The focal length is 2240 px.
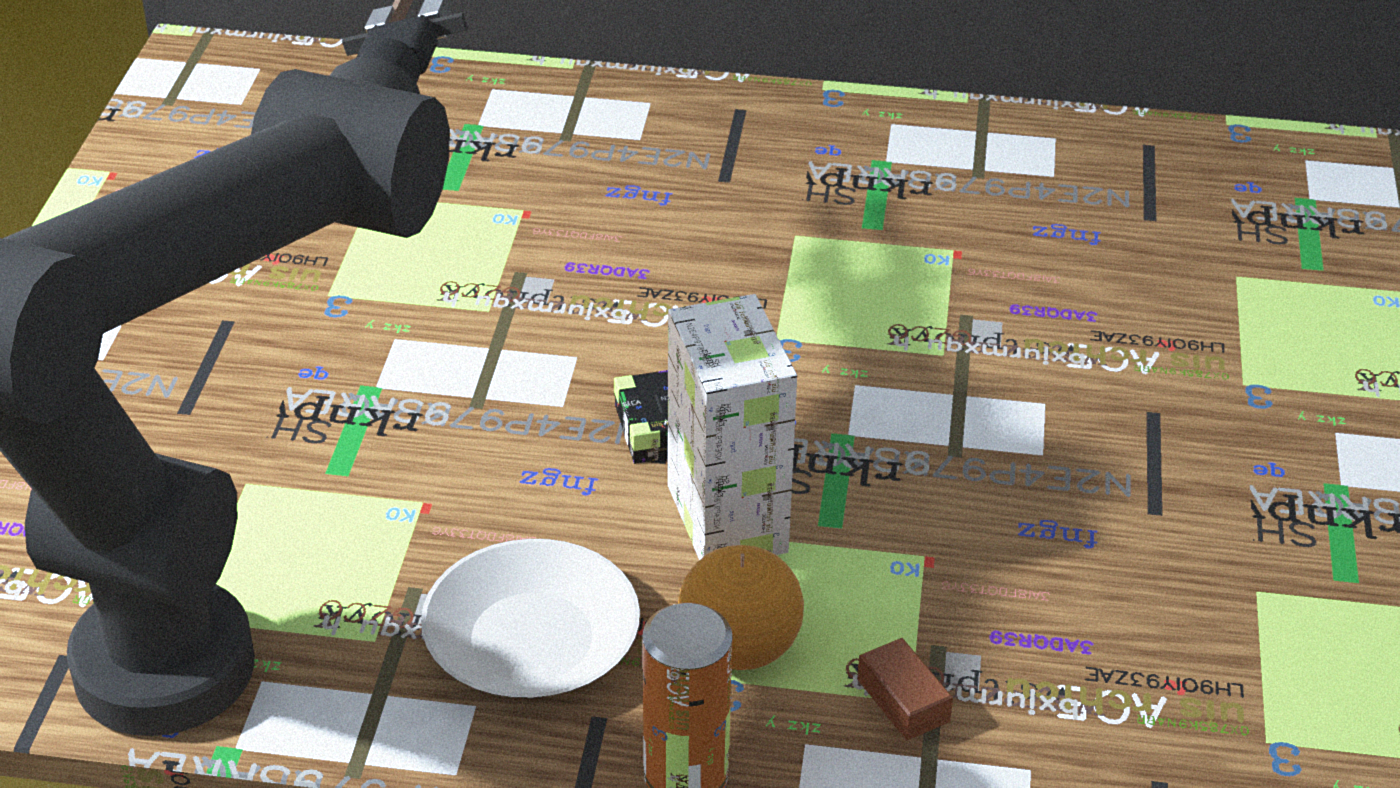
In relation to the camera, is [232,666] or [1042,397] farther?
[1042,397]

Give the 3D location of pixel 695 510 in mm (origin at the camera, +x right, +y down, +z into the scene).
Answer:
(-3, 80, 1536)

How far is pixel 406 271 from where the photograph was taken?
179.8 cm

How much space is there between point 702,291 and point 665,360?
91mm

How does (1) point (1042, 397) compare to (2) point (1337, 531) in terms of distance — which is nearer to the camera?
(2) point (1337, 531)

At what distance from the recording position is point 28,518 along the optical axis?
1350 millimetres

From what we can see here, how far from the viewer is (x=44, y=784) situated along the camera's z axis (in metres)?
2.176

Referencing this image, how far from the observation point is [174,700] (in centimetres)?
140.8

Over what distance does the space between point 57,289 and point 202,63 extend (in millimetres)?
928

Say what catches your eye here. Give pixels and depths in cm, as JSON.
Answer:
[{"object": "box", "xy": [730, 425], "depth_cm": 146.4}, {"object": "block", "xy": [904, 688], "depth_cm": 143.0}]

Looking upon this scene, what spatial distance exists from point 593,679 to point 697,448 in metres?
0.172

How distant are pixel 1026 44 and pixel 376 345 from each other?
2.117 ft

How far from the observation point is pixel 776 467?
1501 mm

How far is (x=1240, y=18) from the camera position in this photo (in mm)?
1918

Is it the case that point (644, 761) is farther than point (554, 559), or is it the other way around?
point (554, 559)

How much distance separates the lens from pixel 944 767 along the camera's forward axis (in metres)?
1.415

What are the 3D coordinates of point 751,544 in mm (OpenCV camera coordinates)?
(35, 104, 1542)

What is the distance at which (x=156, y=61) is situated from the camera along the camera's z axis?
6.665 ft
